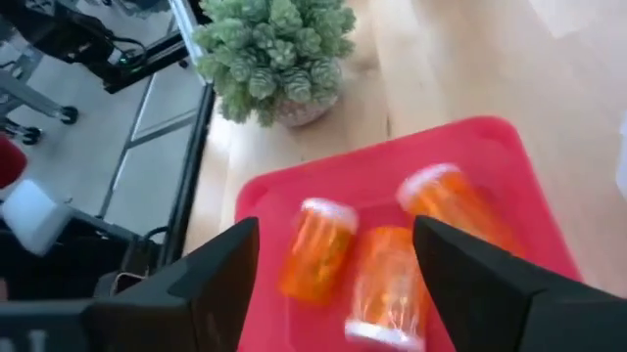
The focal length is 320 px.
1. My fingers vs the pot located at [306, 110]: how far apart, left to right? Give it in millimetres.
left 17 millimetres
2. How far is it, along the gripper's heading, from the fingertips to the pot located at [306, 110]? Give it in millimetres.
196 millimetres
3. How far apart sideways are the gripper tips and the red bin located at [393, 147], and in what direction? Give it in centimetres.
right 4.0 centimetres
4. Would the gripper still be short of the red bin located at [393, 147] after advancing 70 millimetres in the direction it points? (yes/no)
yes
